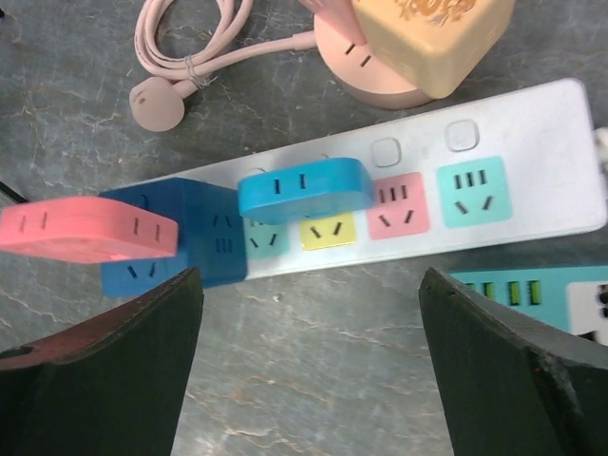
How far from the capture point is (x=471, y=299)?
10.7 cm

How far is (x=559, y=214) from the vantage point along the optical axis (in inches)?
7.91

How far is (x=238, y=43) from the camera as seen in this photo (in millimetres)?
303

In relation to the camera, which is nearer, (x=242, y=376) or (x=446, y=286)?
(x=446, y=286)

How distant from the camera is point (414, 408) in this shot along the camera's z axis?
9.93 inches

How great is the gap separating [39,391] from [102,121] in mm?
332

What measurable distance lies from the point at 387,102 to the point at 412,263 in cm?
10.1

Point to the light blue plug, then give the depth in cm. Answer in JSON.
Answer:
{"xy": [306, 188], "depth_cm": 18.8}

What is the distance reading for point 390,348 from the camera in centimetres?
25.8

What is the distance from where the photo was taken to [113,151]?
341mm

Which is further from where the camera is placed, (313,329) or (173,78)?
(173,78)

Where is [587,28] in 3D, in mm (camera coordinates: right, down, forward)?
(160, -113, 226)

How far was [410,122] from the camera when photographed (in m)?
0.229

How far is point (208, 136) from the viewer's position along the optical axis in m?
0.310

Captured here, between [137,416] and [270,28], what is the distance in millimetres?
273

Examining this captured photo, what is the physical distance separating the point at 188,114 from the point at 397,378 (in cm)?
24.2

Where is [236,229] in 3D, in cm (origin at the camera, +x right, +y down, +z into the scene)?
(-4.1, 0.1, 25.2)

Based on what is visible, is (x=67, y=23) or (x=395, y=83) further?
(x=67, y=23)
